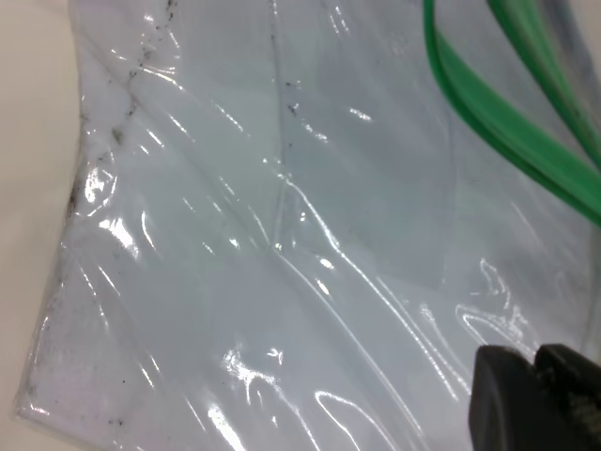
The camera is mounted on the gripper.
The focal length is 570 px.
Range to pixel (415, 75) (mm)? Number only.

242

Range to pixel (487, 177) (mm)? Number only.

239

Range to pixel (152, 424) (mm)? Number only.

251

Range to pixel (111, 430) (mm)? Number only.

256

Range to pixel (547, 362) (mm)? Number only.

119

